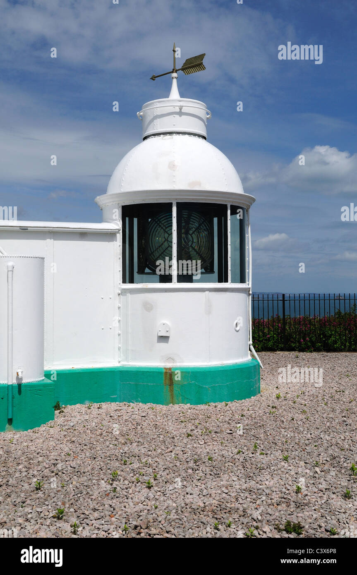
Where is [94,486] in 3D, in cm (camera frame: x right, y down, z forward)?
(-81, 192, 465)

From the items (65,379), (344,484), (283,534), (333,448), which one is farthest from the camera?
(65,379)

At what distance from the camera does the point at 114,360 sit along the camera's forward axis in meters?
7.96

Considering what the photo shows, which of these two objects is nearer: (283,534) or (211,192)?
(283,534)

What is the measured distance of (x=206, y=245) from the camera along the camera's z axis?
27.0 ft

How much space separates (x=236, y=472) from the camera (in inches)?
199

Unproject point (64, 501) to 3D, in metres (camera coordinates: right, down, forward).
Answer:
(-1.03, 1.93, 4.36)

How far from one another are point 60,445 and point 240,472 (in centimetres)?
214

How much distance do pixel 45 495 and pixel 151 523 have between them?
112 cm

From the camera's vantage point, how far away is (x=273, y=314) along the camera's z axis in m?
15.0

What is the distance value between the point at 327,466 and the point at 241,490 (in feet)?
4.08

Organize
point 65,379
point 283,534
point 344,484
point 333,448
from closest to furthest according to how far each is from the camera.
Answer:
point 283,534, point 344,484, point 333,448, point 65,379

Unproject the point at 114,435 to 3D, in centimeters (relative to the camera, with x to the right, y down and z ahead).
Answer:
(-81, 186, 608)

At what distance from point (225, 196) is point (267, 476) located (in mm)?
4601

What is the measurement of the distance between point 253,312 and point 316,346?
3051mm

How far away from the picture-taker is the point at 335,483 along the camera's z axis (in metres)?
4.82

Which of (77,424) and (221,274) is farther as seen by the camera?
(221,274)

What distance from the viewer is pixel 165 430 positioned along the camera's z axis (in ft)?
20.7

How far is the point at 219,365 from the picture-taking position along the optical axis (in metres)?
7.92

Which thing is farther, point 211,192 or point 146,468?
point 211,192

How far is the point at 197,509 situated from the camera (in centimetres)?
421

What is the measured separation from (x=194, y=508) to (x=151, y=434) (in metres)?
1.96

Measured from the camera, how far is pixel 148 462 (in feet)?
17.3
